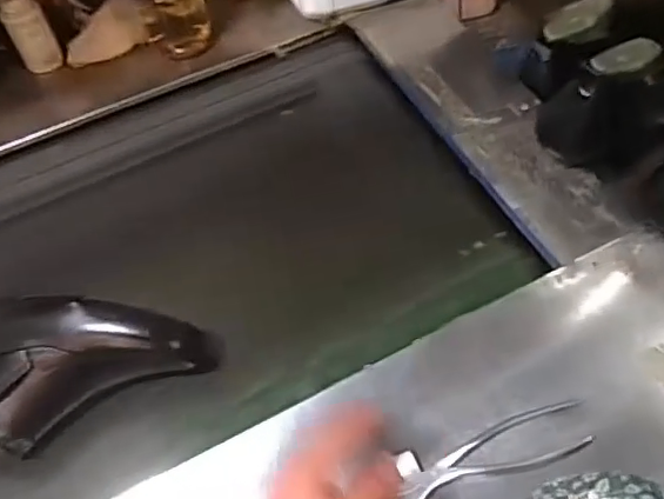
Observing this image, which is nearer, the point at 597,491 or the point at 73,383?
the point at 597,491

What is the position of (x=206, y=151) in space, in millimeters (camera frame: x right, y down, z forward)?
(-157, -125, 849)

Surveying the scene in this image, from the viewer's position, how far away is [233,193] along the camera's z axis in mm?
855

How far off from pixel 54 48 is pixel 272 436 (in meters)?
0.596

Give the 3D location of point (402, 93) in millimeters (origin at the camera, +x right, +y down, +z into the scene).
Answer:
(92, -200, 837)

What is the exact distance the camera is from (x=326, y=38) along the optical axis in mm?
918

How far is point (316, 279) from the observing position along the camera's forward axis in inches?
34.09

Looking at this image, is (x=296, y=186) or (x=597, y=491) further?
(x=296, y=186)

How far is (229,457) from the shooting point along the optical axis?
1.932 ft

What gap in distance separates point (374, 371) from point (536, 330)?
6.49 inches

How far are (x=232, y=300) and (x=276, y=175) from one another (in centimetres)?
17.0

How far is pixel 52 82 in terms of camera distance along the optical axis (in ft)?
3.101

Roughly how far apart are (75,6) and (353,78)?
0.392 meters

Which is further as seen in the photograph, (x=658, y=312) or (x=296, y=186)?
(x=296, y=186)

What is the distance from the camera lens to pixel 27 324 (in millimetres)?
650

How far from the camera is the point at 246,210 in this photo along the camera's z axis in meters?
0.859

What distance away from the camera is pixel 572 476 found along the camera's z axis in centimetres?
54.4

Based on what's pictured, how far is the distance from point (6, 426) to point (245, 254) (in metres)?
0.333

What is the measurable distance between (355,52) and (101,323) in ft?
1.635

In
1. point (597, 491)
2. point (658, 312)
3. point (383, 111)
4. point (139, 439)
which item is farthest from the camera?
point (383, 111)

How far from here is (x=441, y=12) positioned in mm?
914

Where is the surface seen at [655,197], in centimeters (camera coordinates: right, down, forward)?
(35.4, -5.7, 69.2)

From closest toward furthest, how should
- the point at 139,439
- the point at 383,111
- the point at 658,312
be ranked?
the point at 658,312 < the point at 139,439 < the point at 383,111
